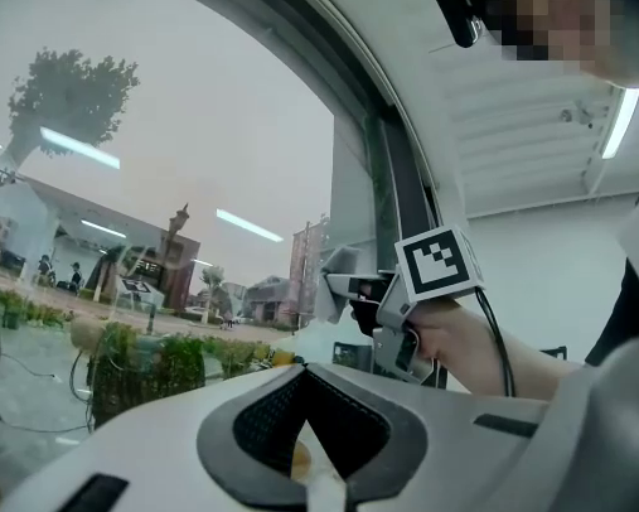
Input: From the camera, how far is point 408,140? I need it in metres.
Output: 0.938 metres
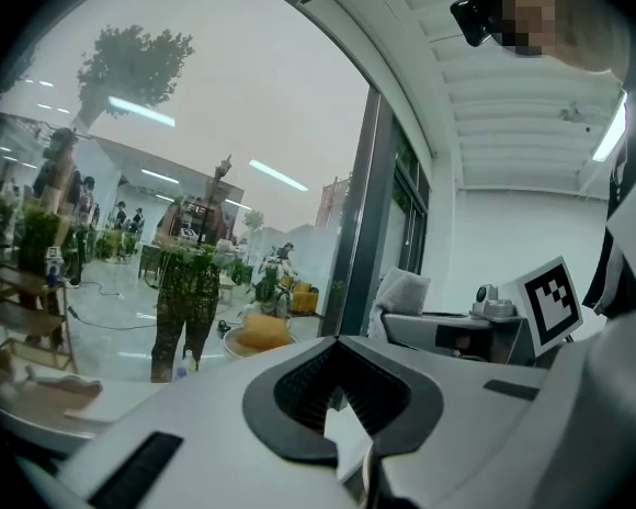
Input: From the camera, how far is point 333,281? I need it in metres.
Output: 0.850 metres
